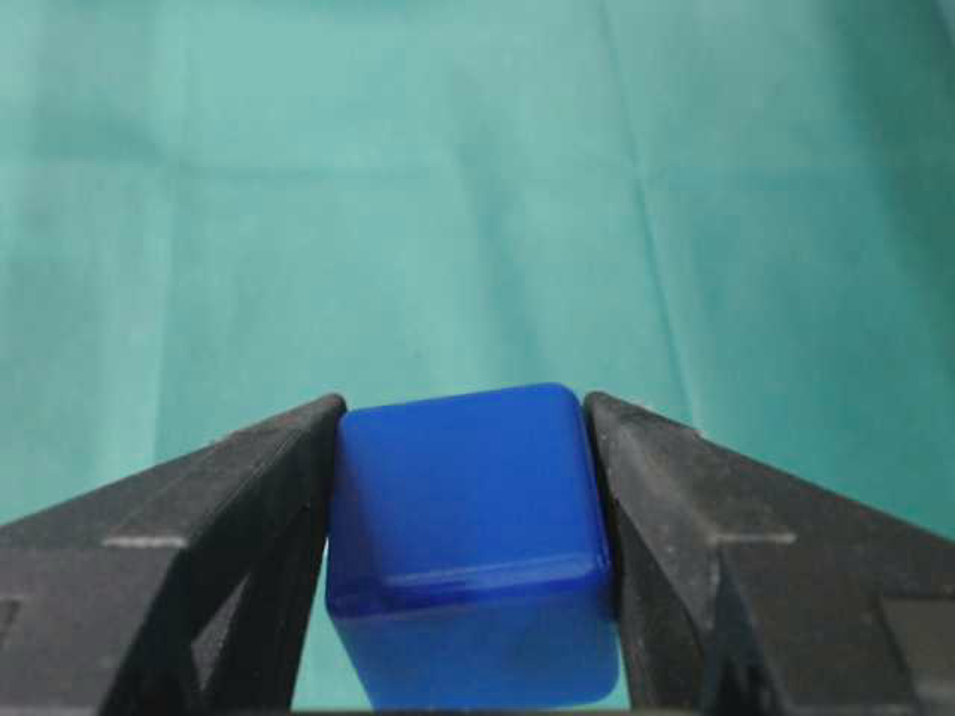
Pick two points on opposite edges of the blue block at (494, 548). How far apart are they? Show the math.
True size ≈ 3.6 cm
Edge pixels: (329, 561), (604, 540)
Apparent size = √((604 - 329)² + (561 - 540)²) = 276 px
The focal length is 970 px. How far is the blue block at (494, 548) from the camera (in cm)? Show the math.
Distance = focal length · true size / apparent size = 970 · 3.6 / 276 = 12.7 cm
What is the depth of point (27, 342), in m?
0.422
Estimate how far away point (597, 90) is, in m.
0.512
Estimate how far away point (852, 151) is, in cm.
51.8
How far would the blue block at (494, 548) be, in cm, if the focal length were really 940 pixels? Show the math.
Distance = focal length · true size / apparent size = 940 · 3.6 / 276 = 12.3 cm
